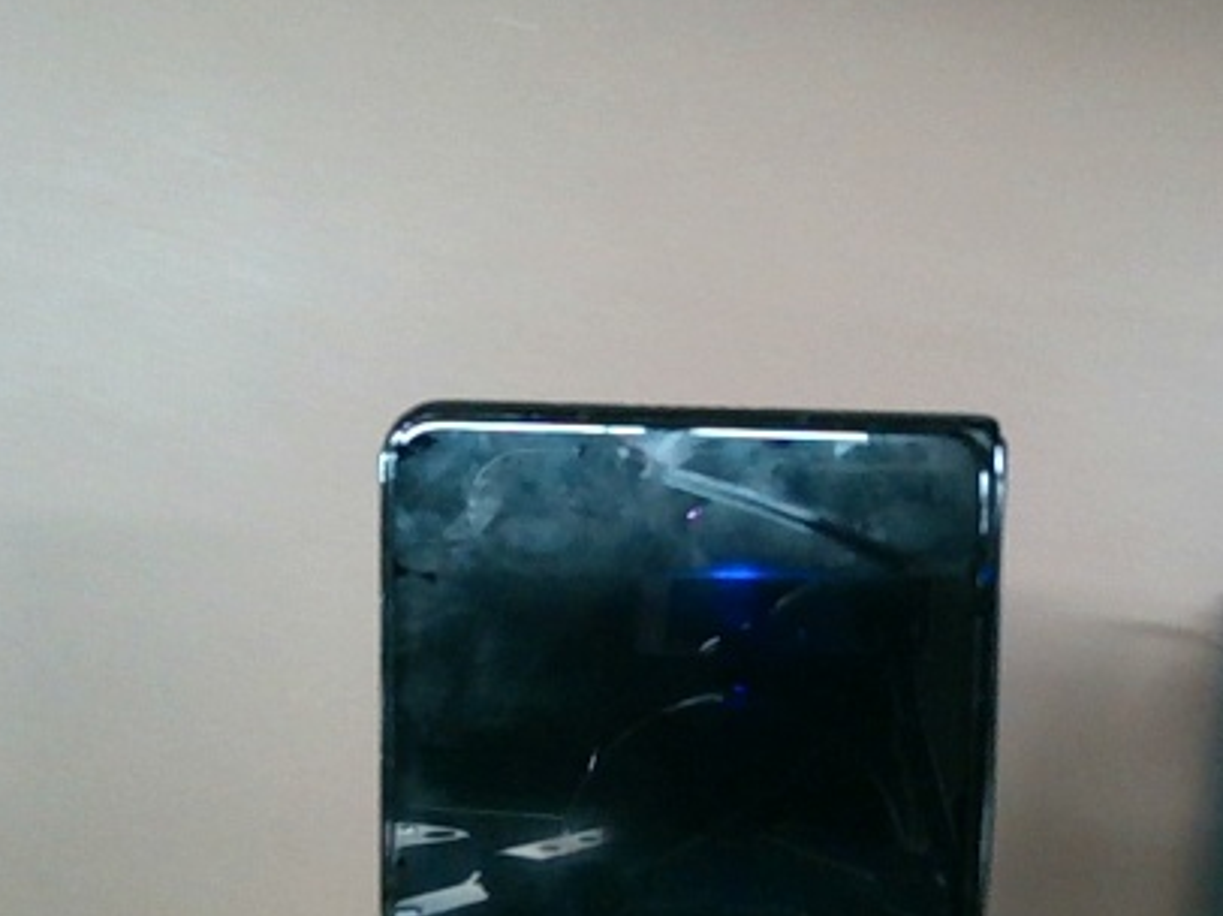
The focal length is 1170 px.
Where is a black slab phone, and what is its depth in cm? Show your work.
Position in the image: (688, 637)
Edges: (384, 858), (986, 858)
Apparent size = 986 - 384 = 602 px
True size: about 7.4 cm
Distance from the camera = focal length * true size / apparent size = 1170 * 7.4 / 602 = 14.4 cm
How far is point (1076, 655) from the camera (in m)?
0.380
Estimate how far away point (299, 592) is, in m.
0.344
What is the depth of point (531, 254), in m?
0.344
